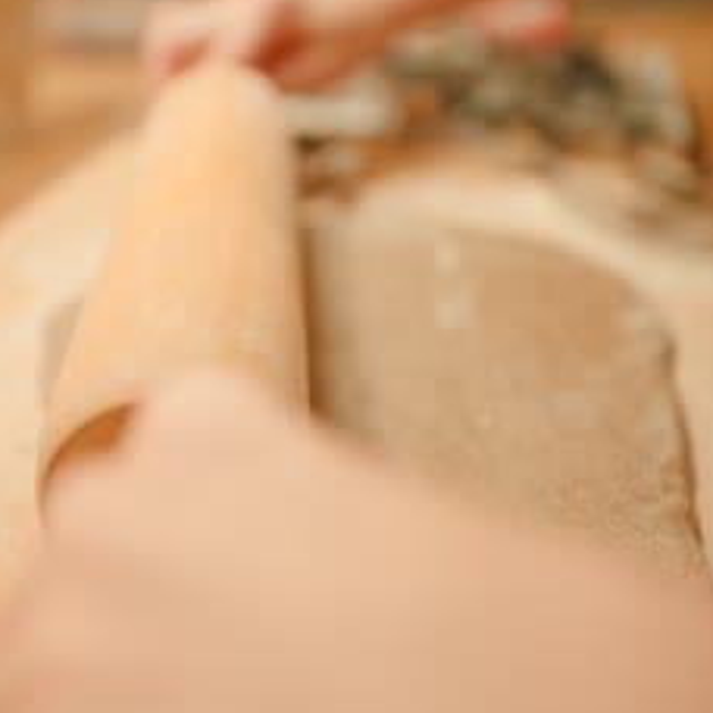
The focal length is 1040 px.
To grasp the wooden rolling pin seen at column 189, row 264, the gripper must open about 0.060 metres.
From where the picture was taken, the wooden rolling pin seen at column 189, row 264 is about 0.298 metres away.
